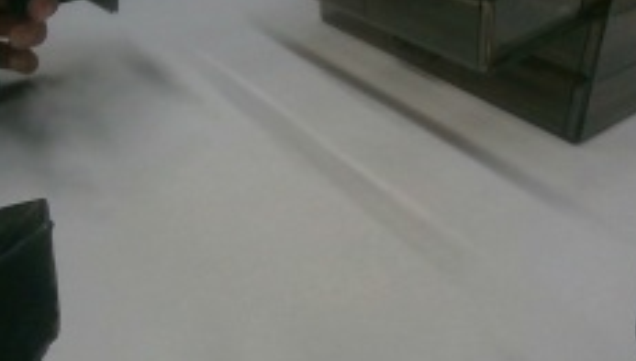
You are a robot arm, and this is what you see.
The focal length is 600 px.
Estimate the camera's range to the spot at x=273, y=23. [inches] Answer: I'd estimate 19.0 in.
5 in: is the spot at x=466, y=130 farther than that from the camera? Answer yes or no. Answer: Yes
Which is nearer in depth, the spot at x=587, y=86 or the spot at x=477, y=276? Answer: The spot at x=477, y=276.
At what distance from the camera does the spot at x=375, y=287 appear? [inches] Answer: Looks like 9.8 in.
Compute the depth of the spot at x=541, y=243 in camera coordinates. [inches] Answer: It's 10.3 in away.
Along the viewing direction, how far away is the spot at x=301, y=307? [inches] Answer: 9.6 in.
